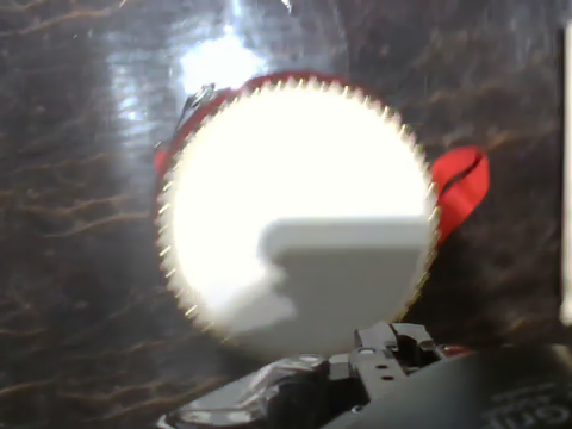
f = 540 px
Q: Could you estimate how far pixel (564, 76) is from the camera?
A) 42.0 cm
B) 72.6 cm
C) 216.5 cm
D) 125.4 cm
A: A
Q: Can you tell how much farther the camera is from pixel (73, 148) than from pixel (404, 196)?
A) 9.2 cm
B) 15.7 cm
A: A
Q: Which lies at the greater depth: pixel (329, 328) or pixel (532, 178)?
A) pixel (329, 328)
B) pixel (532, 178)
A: B
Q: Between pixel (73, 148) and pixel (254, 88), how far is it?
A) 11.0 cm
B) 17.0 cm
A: B
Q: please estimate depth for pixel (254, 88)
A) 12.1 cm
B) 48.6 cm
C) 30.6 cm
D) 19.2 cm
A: C
